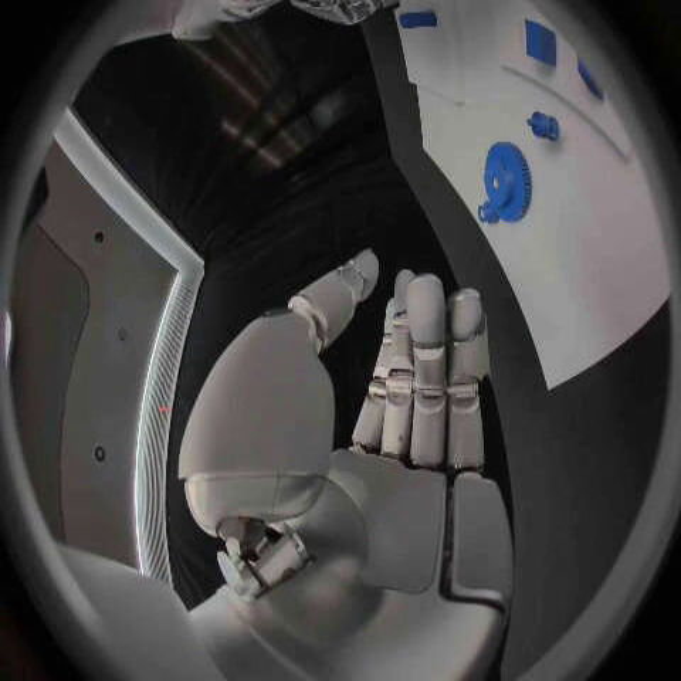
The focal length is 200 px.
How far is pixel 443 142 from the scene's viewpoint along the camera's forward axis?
0.691ft

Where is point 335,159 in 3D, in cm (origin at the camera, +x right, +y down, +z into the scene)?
(-5.2, -95.8, 106.6)

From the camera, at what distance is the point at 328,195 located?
43.69 inches

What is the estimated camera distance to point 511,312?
0.184 meters

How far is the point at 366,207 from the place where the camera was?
3.090 feet

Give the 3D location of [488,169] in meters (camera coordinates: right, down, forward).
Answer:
(0.135, -0.127, 0.122)

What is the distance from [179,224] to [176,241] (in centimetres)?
14.1

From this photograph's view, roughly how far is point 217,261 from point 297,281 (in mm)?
1169

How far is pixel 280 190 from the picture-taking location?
4.144 ft

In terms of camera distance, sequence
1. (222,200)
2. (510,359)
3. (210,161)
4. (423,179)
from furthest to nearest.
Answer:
(222,200) > (210,161) > (423,179) > (510,359)

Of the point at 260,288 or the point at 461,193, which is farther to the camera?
the point at 260,288

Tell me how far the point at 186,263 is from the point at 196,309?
42.2cm

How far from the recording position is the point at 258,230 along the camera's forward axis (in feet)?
4.459

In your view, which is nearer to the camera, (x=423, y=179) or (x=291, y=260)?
(x=423, y=179)

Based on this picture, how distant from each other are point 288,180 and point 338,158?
1.306ft

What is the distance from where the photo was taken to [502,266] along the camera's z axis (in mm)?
171

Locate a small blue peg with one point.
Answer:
(542,125)

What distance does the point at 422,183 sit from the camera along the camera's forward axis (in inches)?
15.68

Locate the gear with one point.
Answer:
[505, 178]
